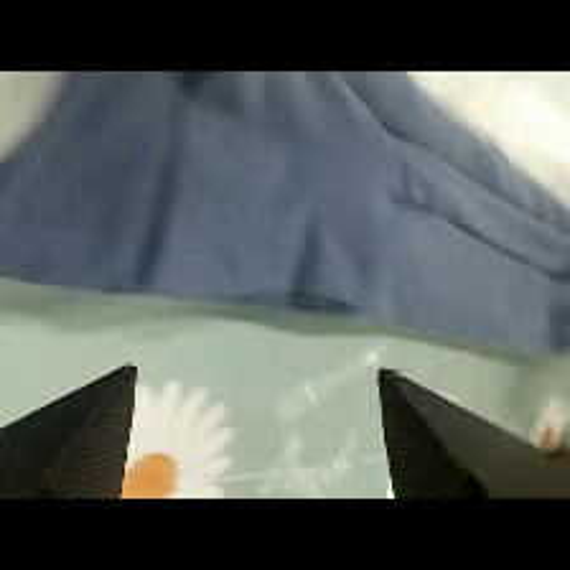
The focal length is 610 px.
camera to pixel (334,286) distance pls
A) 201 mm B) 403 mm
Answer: B)
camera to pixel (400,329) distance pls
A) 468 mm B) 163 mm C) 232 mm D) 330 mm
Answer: A)
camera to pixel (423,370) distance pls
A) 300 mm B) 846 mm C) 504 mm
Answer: C)
